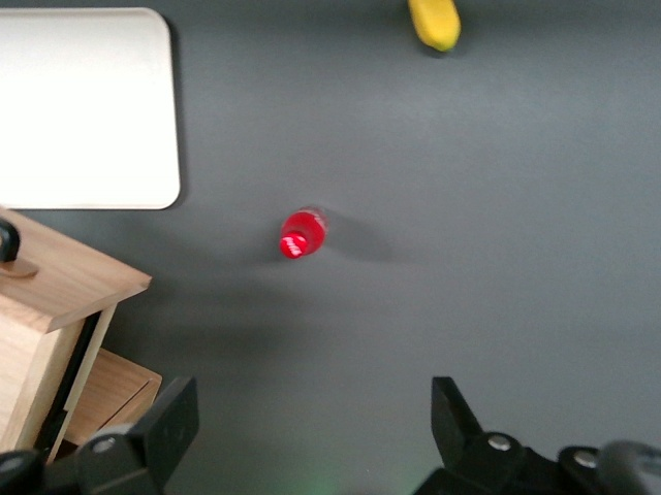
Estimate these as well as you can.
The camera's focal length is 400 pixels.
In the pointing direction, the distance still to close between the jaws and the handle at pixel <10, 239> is 18 cm.
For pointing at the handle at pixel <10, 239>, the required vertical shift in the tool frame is up.
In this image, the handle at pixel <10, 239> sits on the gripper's left.
